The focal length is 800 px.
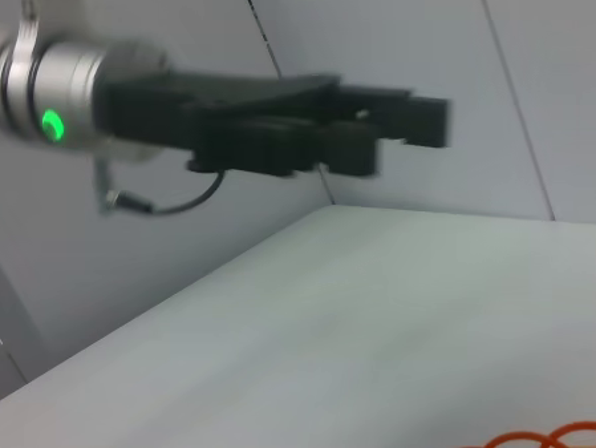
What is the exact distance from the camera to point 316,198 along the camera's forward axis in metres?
1.068

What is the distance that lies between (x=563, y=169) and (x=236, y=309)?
362 mm

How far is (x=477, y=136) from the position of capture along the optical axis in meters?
0.743

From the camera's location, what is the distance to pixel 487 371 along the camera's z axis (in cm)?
53.5

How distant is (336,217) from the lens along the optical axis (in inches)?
39.41

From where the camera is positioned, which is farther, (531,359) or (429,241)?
(429,241)

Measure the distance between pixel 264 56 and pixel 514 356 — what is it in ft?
1.953

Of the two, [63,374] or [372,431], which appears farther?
[63,374]

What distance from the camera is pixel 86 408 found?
76.7cm

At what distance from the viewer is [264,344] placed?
0.729 meters

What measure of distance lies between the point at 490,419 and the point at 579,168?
0.842 feet

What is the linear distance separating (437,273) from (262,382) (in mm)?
184

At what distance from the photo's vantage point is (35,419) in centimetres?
80.0

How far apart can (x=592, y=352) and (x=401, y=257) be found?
0.974 ft

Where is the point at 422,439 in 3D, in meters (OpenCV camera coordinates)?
(0.078, 0.135, 0.498)

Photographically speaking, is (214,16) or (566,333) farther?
(214,16)

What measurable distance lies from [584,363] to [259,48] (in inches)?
25.18

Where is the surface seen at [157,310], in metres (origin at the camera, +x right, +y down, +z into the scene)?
(-0.167, 0.103, 0.955)

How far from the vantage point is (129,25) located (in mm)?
950

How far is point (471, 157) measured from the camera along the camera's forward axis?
76.3cm

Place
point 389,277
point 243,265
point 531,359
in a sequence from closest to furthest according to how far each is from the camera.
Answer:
point 531,359 → point 389,277 → point 243,265

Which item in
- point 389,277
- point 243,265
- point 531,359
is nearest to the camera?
point 531,359

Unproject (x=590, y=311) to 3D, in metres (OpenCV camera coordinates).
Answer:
(0.200, 0.060, 0.549)
